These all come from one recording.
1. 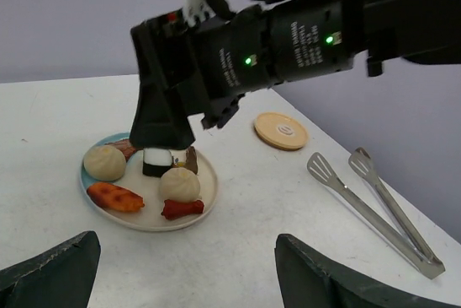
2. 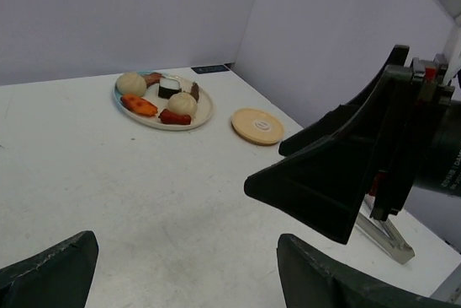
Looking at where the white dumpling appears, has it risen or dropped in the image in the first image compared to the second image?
dropped
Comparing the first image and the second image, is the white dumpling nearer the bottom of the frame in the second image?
no
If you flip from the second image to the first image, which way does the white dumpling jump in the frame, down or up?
down
